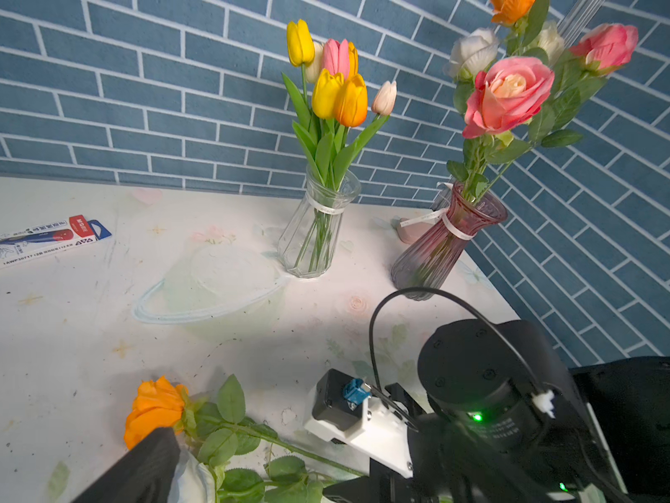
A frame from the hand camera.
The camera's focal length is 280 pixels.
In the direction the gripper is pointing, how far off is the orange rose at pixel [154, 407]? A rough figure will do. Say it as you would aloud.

One hundred thirty millimetres

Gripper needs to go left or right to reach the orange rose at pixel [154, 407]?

Left

